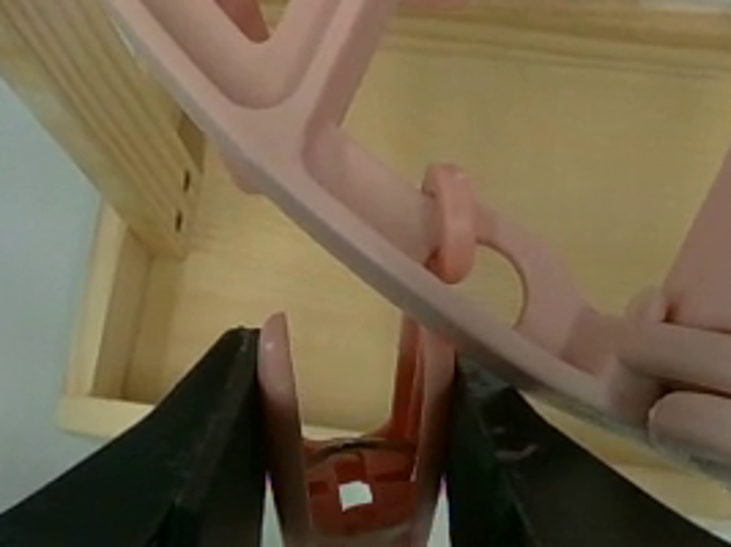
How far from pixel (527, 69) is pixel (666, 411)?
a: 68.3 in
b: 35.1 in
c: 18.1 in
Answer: c
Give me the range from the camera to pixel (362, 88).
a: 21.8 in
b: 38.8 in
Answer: a
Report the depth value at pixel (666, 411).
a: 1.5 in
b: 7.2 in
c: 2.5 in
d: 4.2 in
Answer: d
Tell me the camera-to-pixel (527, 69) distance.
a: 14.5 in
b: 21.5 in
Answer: b
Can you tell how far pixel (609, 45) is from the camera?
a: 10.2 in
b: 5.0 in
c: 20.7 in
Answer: c
